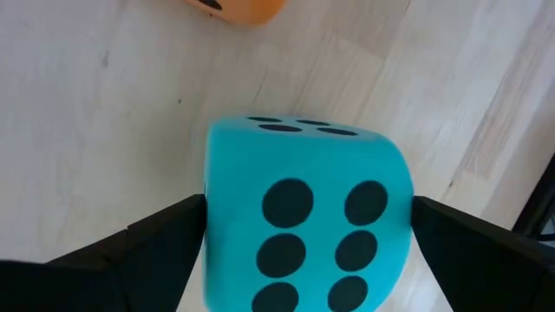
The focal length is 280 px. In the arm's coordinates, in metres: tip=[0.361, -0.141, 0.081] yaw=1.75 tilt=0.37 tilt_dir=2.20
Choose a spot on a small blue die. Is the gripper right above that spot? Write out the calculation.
Small blue die: pixel (309, 185)
Where the gripper would land: (306, 208)
Offset right in the picture ≈ -0.003 m
Offset up in the picture ≈ 0.012 m
Picture right, in the arm's axes = (cos(yaw), sin(yaw)) = (cos(1.75), sin(1.75)) = (-0.178, 0.984)
Picture up, in the arm's axes = (-sin(yaw), cos(yaw)) = (-0.984, -0.178)
Move = offset right × picture right + offset up × picture up = -0.003 × (-0.178, 0.984) + 0.012 × (-0.984, -0.178) = (-0.011, -0.005) m
Target = tip + move = (0.361, -0.141) + (-0.011, -0.005) = (0.350, -0.146) m
Distance to move = √((-0.011)² + (-0.005)²) = 0.012 m
Lined up (within 0.02 m)? 0.012 < 0.02, so yes
